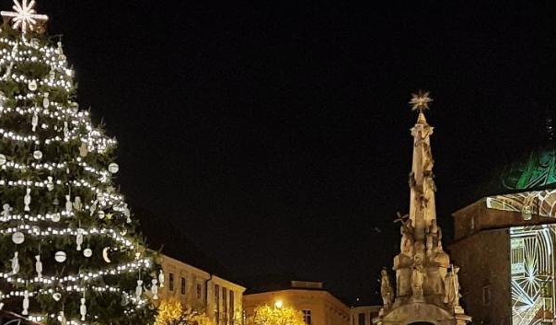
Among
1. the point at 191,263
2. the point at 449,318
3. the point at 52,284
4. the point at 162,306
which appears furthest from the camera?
the point at 191,263

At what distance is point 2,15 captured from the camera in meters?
27.0

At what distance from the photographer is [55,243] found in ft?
82.2

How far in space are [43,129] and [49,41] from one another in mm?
2610

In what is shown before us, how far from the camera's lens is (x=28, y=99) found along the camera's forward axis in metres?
26.1

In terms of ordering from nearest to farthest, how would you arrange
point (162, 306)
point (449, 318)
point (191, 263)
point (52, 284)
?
point (52, 284) → point (449, 318) → point (162, 306) → point (191, 263)

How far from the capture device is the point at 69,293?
2496cm

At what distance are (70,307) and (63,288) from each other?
0.60 meters

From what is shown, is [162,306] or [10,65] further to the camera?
[162,306]

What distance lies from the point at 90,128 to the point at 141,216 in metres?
51.9

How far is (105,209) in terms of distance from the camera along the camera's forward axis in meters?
27.0

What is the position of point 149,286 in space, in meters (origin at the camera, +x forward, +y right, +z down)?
(26.24, -3.05, 2.96)

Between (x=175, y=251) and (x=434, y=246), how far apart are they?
32.6 meters

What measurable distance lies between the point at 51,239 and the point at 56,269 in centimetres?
73

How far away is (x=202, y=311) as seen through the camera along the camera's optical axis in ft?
246

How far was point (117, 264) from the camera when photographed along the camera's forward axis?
2566cm

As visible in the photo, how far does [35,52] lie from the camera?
26.6 meters

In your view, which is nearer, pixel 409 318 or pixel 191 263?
pixel 409 318

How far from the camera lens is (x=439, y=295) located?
47.0 m

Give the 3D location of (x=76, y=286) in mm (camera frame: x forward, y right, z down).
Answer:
(24869, -4512, 2797)

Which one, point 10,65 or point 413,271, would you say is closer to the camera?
point 10,65

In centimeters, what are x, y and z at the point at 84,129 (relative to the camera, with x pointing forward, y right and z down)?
(2659, -464, -80)

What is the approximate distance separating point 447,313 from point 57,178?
24.8 meters
